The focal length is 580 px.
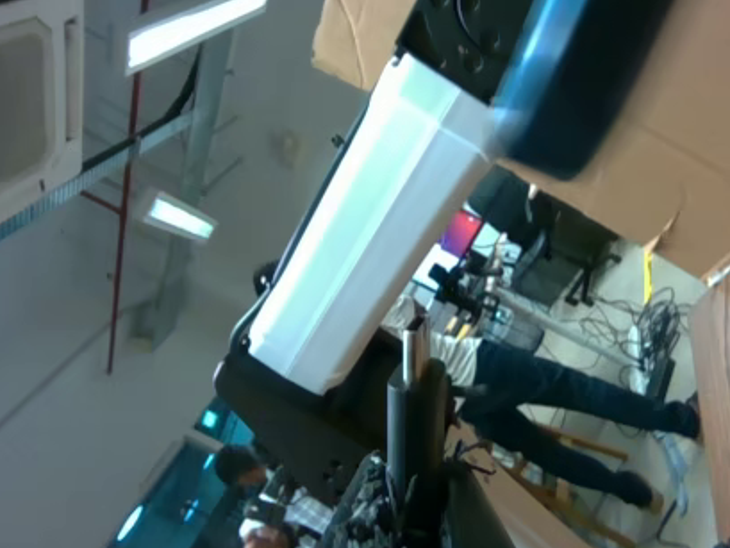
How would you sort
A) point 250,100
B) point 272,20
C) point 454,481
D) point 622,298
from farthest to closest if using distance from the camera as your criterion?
point 250,100
point 272,20
point 622,298
point 454,481

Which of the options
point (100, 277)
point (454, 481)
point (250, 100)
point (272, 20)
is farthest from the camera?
point (100, 277)

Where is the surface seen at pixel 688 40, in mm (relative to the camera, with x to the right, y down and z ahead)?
(391, -284, 657)

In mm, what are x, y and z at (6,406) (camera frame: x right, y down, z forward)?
(-2514, 935, 4390)

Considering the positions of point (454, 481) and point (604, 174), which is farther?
point (604, 174)

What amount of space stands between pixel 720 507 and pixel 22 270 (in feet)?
13.485

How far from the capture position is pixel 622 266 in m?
3.482

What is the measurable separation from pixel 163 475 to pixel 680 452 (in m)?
4.275

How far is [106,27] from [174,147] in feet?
3.533

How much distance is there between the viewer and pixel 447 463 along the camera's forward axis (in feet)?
0.280

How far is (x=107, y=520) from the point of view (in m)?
4.613

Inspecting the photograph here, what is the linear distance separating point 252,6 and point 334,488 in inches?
137.57

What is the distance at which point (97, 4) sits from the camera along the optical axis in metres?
3.236

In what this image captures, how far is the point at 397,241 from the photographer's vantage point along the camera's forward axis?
261 mm

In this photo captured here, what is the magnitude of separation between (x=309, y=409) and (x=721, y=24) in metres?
0.663

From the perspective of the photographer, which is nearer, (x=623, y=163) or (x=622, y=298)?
(x=623, y=163)

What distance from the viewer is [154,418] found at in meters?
5.164

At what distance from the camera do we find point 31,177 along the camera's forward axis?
2729 mm

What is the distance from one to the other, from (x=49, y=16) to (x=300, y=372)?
8.416ft

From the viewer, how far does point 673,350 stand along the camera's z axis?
250.2 centimetres

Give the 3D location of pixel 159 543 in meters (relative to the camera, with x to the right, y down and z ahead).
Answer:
(-1.658, 2.206, 4.942)

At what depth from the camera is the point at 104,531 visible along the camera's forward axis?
14.983 feet

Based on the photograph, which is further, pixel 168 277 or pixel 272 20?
pixel 168 277
